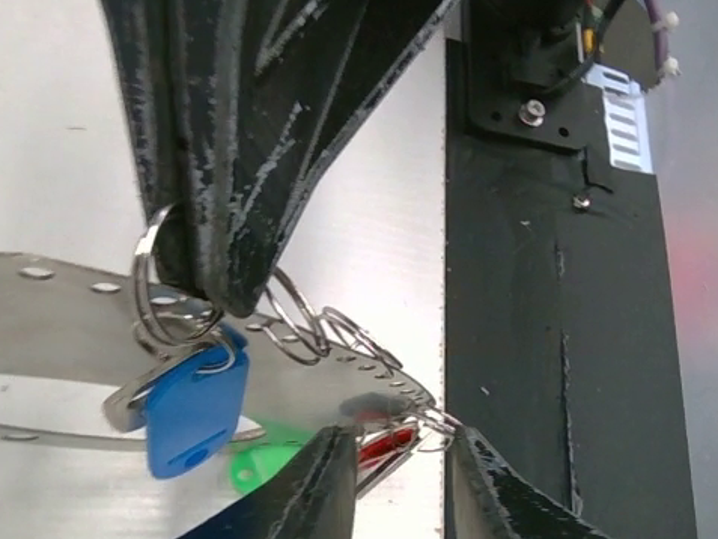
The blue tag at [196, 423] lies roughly 4.6 cm from the fingertips.
